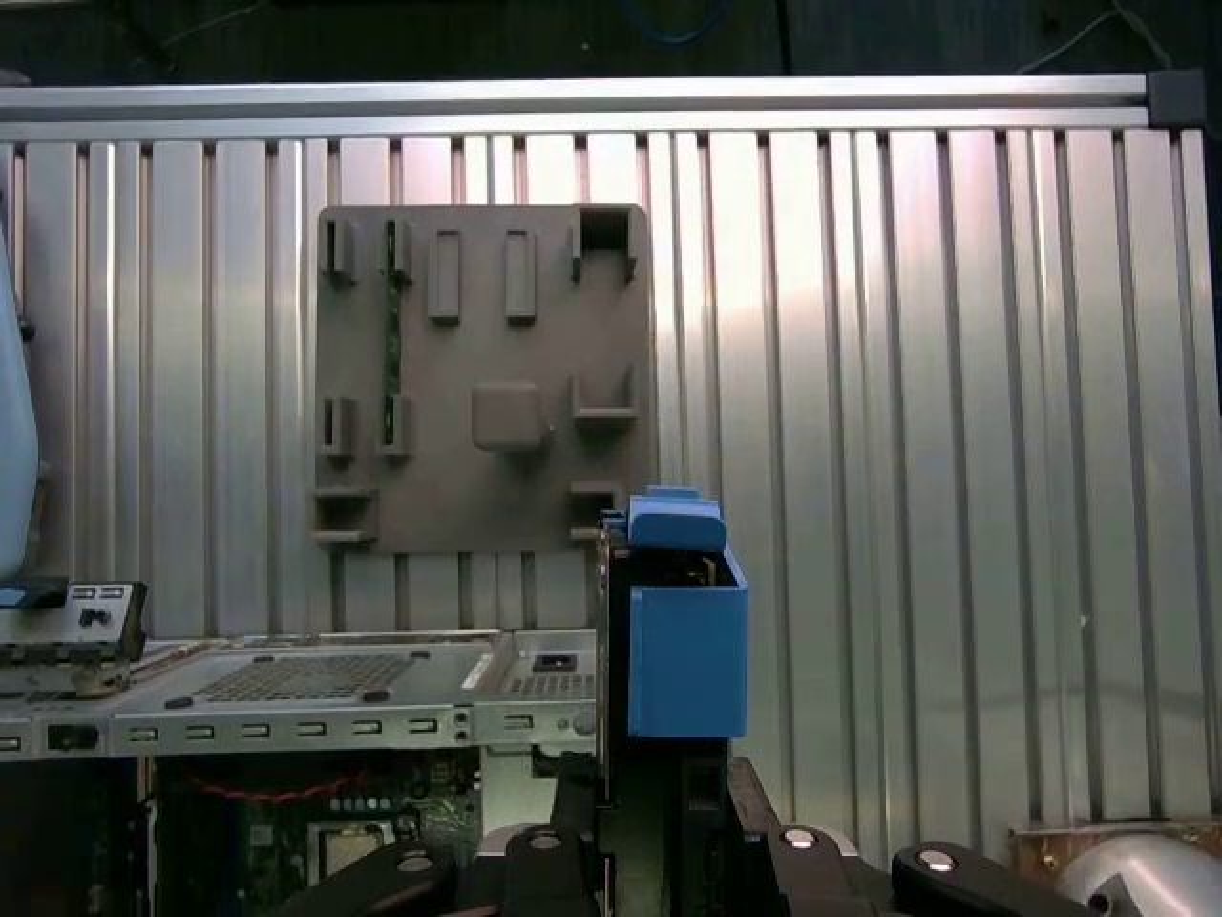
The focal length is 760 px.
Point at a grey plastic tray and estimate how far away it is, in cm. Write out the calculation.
Position in the image: (485, 333)
Edges: (485, 207), (485, 549)
Size in the image = 549 − 207 = 342 px
Real size ≈ 21.3 cm
Distance from the camera = focal length × real size / size in the image = 760 × 21.3 / 342 = 47.3 cm
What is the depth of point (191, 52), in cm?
130.9
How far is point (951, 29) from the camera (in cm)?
135.2
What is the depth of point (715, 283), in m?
0.48
